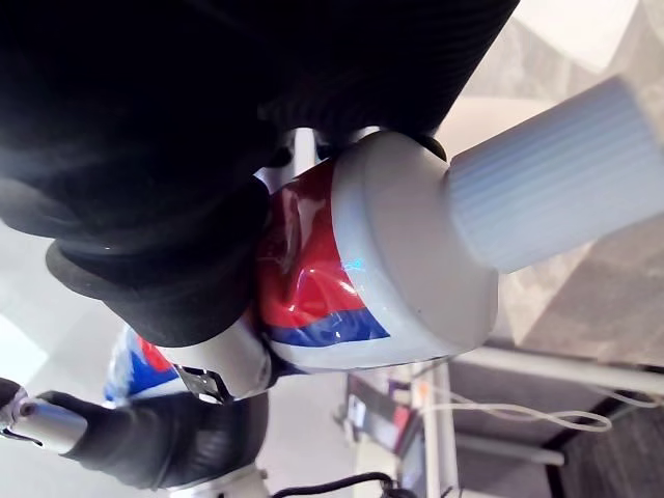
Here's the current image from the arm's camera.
**Question:** So how far away from us is the white cap at <550, 165> in this picture?
**Answer:** Roughly 6.1 centimeters.

**Question:** Work out how far the white cap at <550, 165> is from the surface at <323, 336>.
**Answer:** Close to 5.8 centimeters.

**Question:** Where along the depth axis is the surface at <377, 298>, counting from the camera?
**Answer:** 6.1 centimeters or so.

**Question:** How far back from the lens is the surface at <411, 184>?
**Answer:** I'd estimate 6.4 centimeters.

**Question:** Determine the distance from the surface at <411, 184> to the surface at <627, 353>.
**Answer:** About 27.6 centimeters.

